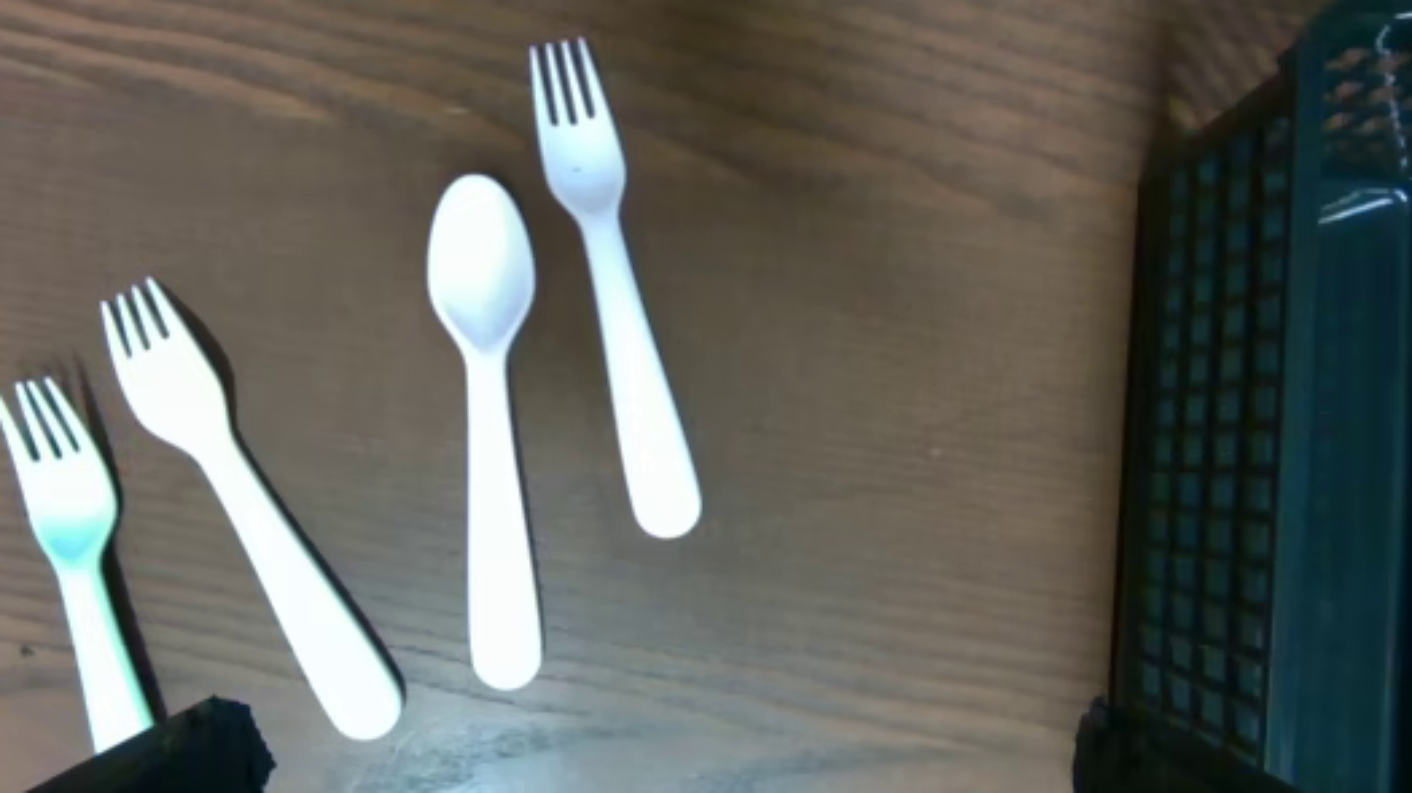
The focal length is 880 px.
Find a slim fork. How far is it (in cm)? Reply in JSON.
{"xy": [574, 116], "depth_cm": 28.1}
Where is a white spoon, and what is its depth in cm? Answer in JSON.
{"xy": [477, 248], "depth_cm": 27.4}
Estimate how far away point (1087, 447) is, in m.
0.298
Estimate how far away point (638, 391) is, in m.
0.283
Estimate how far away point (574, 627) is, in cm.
28.2
